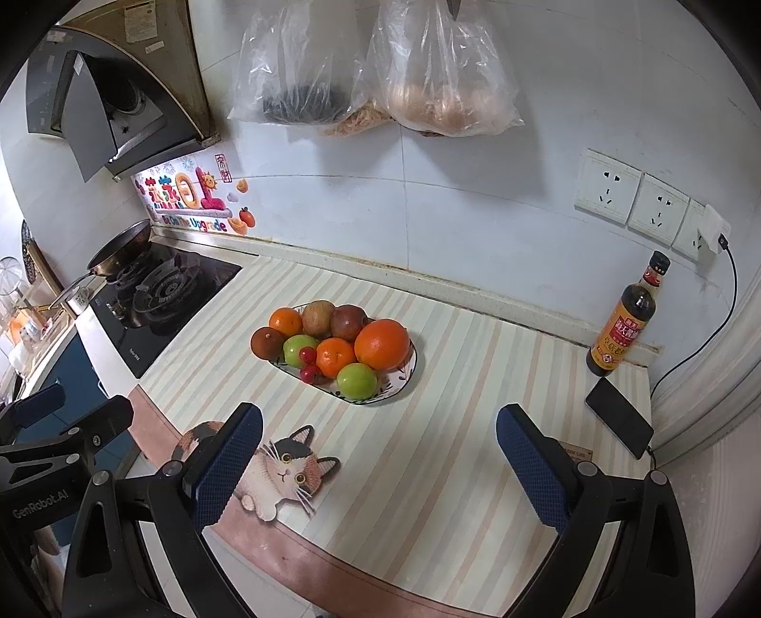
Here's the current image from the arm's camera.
### Before the grasp: does the green fruit at (357, 381) fit within a 7.3 cm grip aperture?
1. Yes
2. No
1

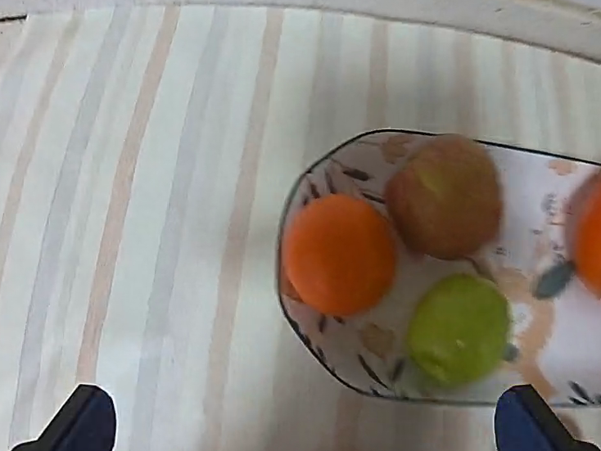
### Before the grasp: does the orange at (337, 249) fit within a 3 cm grip aperture?
1. No
2. Yes
1

